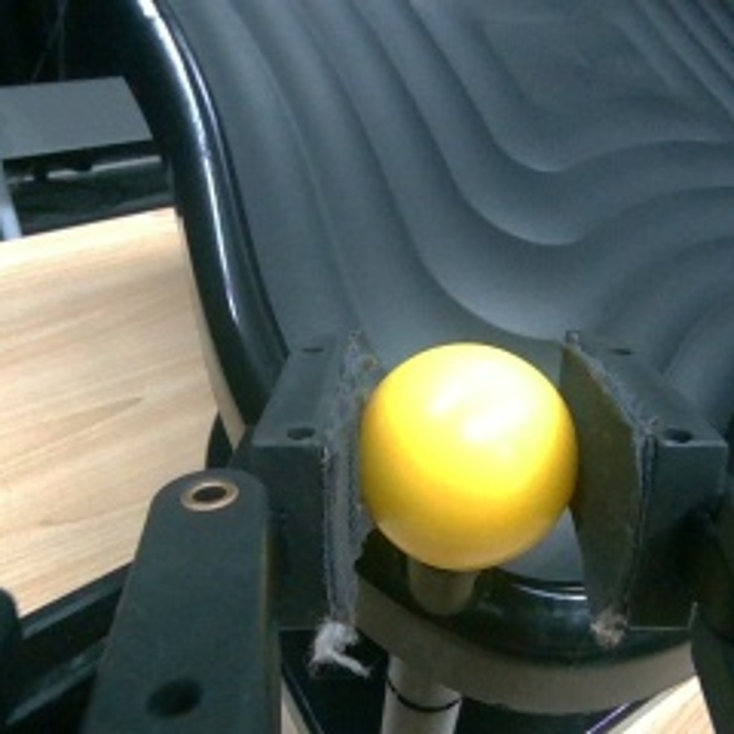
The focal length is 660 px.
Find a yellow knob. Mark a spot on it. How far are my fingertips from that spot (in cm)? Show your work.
Where the fingertips would meet: at (458, 405), depth ≈ 11.2 cm
Yellow knob: at (466, 423), depth ≈ 8.8 cm
Forward = object depth - fingertip depth = 8.8 - 11.2 = -2.4 cm
Right of the fingertips ≈ -0.1 cm
Down from the fingertips ≈ 0.1 cm
Straight-line distance = √(forward² + right² + down²) = √((-2.4)² + (-0.1)² + 0.1²) = 2.4 cm
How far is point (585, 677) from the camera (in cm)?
10.2
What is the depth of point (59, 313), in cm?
35.7
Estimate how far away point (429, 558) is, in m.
0.09
